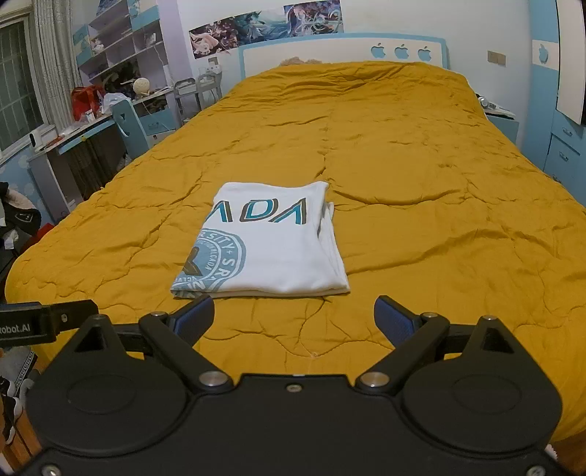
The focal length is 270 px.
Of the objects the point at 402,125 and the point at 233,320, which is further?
the point at 402,125

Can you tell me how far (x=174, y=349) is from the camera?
0.068m

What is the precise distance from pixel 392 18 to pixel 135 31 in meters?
1.966

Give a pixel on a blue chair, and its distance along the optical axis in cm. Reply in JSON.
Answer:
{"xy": [128, 125], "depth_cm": 115.1}

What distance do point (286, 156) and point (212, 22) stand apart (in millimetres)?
1798

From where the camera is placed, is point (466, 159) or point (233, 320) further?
point (466, 159)

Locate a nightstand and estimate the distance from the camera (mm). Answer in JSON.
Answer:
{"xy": [500, 119], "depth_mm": 1247}

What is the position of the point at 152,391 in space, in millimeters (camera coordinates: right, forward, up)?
(-33, 48, -35)

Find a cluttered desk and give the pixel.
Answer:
(70,139)

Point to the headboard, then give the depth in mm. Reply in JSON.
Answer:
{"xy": [341, 49], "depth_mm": 1565}

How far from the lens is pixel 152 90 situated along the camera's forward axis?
173.9 cm

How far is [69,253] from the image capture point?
439 mm

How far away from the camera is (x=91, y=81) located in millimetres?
1757

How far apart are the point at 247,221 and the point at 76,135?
2.041 metres

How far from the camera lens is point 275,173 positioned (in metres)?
0.668

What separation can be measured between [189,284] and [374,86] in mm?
1530

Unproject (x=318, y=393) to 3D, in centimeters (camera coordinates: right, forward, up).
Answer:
(0.5, 5.3, -3.4)

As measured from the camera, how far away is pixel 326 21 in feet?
4.823

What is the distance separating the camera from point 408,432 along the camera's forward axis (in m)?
0.040

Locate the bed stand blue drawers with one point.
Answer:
[564, 150]

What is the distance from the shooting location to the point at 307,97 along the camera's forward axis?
4.606ft

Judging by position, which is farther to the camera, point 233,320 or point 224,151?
point 224,151
